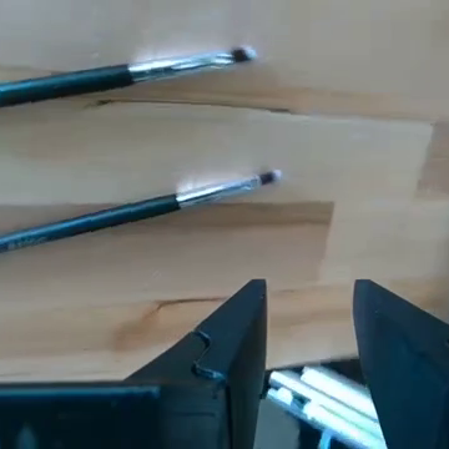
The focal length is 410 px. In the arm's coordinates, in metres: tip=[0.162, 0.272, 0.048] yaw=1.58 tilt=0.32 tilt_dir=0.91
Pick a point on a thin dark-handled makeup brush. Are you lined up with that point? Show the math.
Thin dark-handled makeup brush: at (164, 205)
Going straight down, the gripper lands at: (265, 189)
Error right in the image: about -0.040 m
Error up in the image: about -0.002 m
Image right, in the arm's axes = (cos(yaw), sin(yaw)) = (cos(1.58), sin(1.58)) = (-0.009, 1.000)
Image up, in the arm's axes = (-sin(yaw), cos(yaw)) = (-1.000, -0.009)
Move = error right * image right + error up * image up = -0.040 * (-0.009, 1.000) + (-0.002) * (-1.000, -0.009) = (0.002, -0.040) m
New position = tip + move = (0.162, 0.272) + (0.002, -0.040) = (0.164, 0.232) m
Distance to move = sqrt(0.002^2 + (-0.040)^2) = 0.040 m
Lined up (within 0.02 m)? 0.040 >= 0.02, so no
